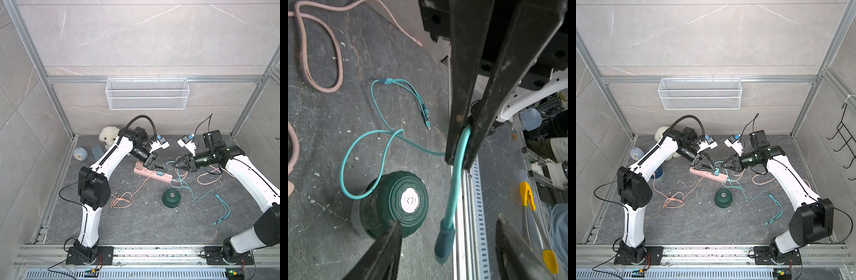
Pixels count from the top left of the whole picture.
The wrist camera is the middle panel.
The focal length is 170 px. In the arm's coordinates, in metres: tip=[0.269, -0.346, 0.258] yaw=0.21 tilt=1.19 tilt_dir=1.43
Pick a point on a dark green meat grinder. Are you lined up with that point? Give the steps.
Dark green meat grinder: at (394, 204)
Spot straight below the gripper: (339, 245)
Offset right in the image ≈ 0.024 m
Offset up in the image ≈ 0.038 m
Image right, in the arm's axes = (cos(yaw), sin(yaw)) = (cos(0.21), sin(0.21)) = (0.978, 0.208)
Image up, in the arm's axes = (-sin(yaw), cos(yaw)) = (-0.208, 0.978)
Move = offset right × image right + offset up × image up = 0.024 × (0.978, 0.208) + 0.038 × (-0.208, 0.978) = (0.016, 0.042) m
Goal = tip + move = (0.269, -0.346) + (0.016, 0.042) = (0.285, -0.304) m
Distance to move = √(0.016² + 0.042²) = 0.045 m
Lined up (within 0.02 m)? 0.045 ≥ 0.02, so no
